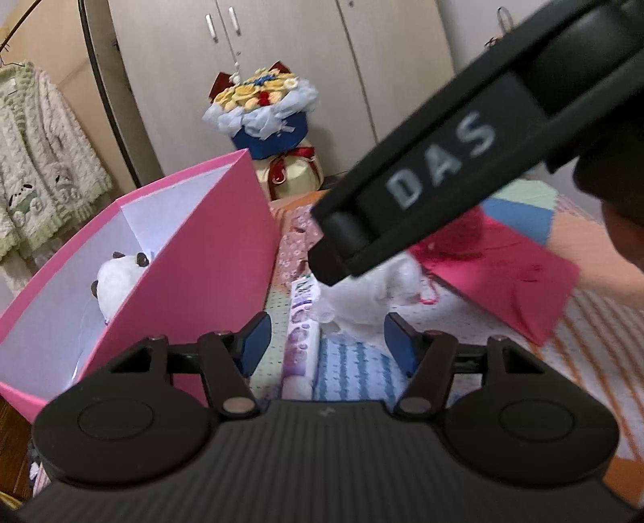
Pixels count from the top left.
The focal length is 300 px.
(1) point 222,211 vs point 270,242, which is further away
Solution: Point 270,242
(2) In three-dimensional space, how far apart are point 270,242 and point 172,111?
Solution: Roughly 30.5 inches
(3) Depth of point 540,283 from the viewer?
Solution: Roughly 7.0 inches
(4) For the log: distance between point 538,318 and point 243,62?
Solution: Roughly 37.1 inches
